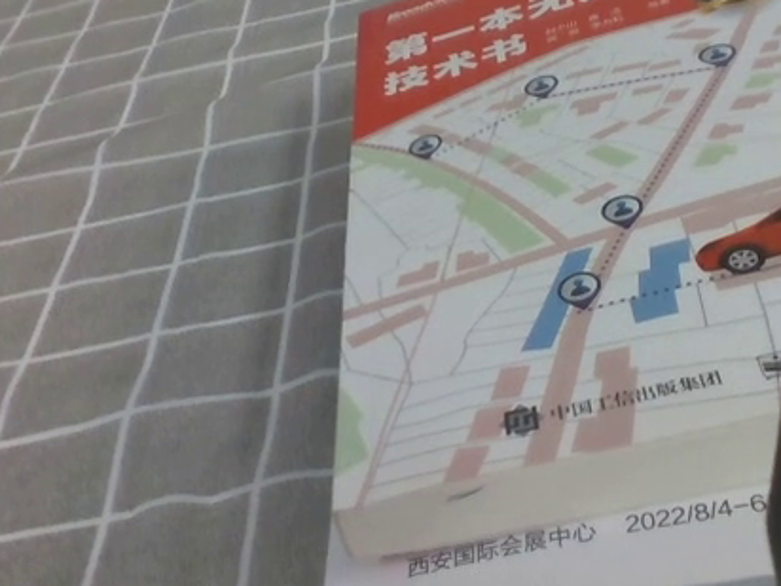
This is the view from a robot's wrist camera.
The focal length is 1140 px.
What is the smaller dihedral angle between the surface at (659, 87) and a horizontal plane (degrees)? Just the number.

2

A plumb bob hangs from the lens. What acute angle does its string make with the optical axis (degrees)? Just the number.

52

